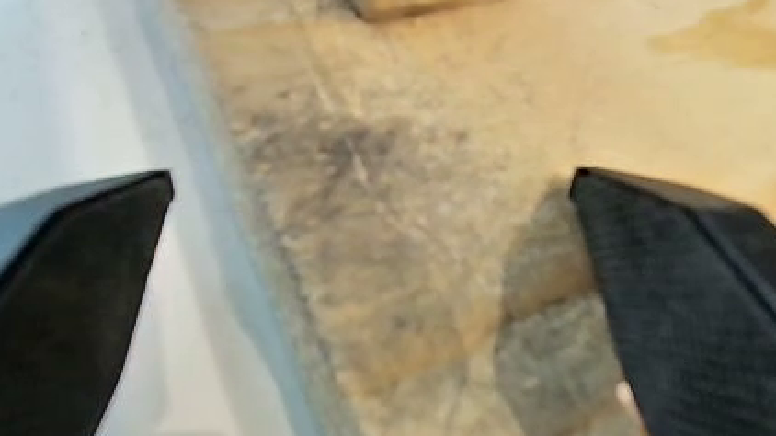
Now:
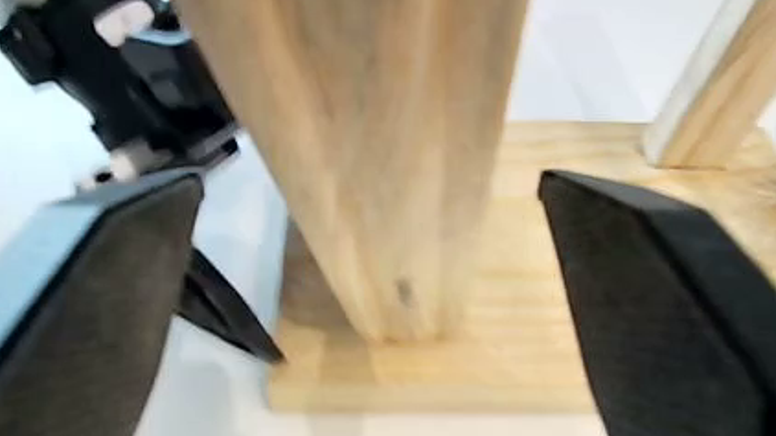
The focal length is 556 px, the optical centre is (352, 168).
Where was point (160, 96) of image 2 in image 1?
out of view
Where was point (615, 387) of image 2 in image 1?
on the gripper
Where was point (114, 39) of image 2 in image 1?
out of view
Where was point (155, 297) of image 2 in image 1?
on the gripper
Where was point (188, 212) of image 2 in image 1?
on the gripper
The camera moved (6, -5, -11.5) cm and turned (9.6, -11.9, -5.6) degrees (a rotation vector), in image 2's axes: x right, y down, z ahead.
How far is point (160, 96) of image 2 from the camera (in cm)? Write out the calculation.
Same point in image 1: out of view, so can't triangulate
Estimated depth ≈ 20.6 cm
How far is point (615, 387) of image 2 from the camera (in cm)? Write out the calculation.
Same point in image 1: it moves with the camera, so can't triangulate
Estimated depth ≈ 7.7 cm
